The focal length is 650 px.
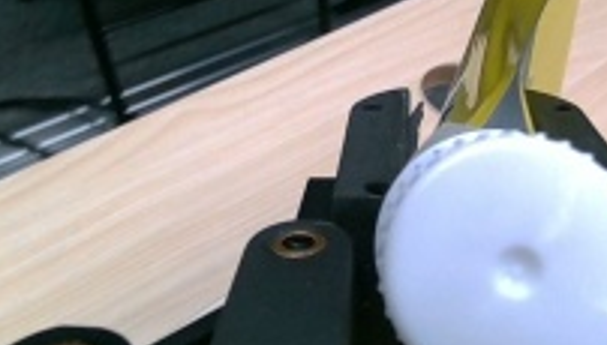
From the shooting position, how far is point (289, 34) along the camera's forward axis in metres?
1.36

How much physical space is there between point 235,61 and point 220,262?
1039mm

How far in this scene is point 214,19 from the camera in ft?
4.51

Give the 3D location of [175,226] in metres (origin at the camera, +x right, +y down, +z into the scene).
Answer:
(-0.056, 0.024, 0.308)

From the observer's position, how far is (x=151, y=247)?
0.987 ft

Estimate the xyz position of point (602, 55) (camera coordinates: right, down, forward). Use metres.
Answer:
(0.197, -0.078, 0.403)

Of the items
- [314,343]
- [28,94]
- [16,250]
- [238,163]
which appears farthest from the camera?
[28,94]

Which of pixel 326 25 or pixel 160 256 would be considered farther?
pixel 326 25

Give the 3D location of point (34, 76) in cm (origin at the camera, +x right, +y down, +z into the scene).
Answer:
(-47.1, -17.4, 124.3)

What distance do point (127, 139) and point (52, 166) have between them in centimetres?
3.5

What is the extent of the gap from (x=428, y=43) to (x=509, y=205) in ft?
1.15

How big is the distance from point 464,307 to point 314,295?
1.6 centimetres

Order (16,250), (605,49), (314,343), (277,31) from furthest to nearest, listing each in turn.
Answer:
(277,31) > (605,49) > (16,250) > (314,343)

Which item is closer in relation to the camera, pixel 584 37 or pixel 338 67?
pixel 338 67

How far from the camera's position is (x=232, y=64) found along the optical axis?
1.29 meters

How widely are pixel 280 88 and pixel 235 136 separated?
1.70 inches

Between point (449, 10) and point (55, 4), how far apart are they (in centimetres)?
113.4

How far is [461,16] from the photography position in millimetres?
421

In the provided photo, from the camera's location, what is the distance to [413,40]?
401 millimetres

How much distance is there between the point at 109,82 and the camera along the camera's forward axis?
1089 mm

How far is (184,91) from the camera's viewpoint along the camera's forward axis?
123.7 centimetres

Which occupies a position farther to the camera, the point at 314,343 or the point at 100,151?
the point at 100,151

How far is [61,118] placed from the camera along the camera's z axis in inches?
46.28
